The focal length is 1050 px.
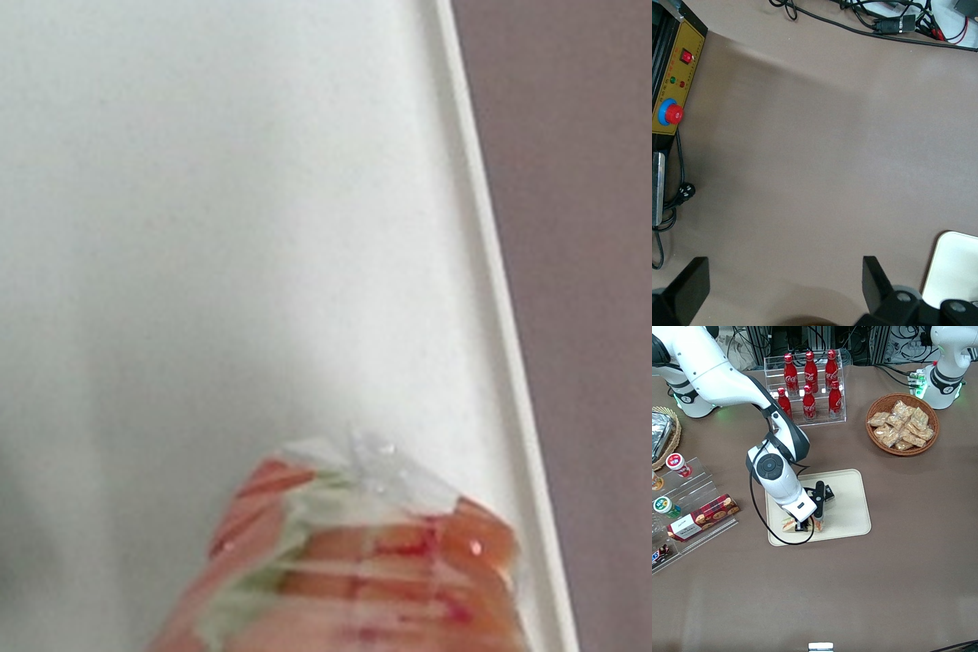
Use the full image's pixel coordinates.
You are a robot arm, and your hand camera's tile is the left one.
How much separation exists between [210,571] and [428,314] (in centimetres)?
12.4

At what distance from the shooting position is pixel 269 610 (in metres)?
0.104

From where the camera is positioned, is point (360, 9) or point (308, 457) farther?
point (360, 9)

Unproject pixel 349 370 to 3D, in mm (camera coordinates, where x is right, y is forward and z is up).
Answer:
(5, 233, -10)

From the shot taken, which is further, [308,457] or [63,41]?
[63,41]

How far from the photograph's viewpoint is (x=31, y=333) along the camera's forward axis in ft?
0.760

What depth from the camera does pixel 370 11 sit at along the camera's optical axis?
0.248 m

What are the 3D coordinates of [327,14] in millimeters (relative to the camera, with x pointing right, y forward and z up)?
(1, 247, 70)

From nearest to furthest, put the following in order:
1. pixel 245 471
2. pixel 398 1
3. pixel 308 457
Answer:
pixel 308 457
pixel 245 471
pixel 398 1

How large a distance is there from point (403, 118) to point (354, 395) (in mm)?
65

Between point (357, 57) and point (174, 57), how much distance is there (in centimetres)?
4.1

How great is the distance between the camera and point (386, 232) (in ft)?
0.784

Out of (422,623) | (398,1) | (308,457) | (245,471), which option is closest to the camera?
(422,623)

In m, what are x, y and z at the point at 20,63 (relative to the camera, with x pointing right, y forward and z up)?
(-0.066, 0.242, 0.057)

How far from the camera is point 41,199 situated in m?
0.237

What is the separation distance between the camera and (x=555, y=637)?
22.2 centimetres

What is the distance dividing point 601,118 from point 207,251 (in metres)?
0.097

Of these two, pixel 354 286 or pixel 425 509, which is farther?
pixel 354 286

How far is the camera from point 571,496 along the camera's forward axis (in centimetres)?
23.1

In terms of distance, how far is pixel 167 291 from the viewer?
0.769 ft

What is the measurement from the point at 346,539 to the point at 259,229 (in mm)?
129

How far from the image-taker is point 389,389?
0.763 feet

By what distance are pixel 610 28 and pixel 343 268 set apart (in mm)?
87
